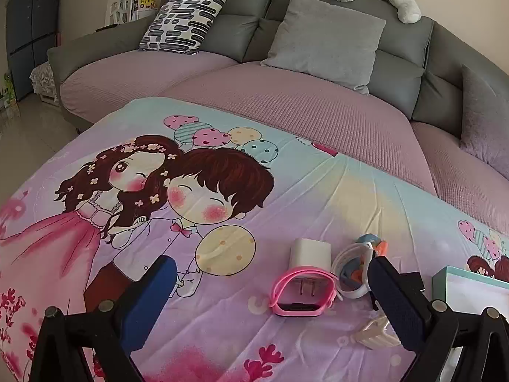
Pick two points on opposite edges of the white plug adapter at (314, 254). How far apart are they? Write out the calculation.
Actual span ~ 4.3 cm
Opposite edges: (290, 253), (331, 256)
Span in pixels = sqrt((331 - 290)**2 + (256 - 253)**2) = 41 px
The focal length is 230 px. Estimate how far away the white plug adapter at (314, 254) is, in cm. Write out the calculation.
Depth = focal length * actual span / span in pixels = 230 * 4.3 / 41 = 24.1 cm
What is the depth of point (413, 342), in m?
0.058
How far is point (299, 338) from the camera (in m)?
0.181
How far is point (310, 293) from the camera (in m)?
0.209
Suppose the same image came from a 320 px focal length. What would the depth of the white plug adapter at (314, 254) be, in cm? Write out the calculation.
Depth = focal length * actual span / span in pixels = 320 * 4.3 / 41 = 33.6 cm
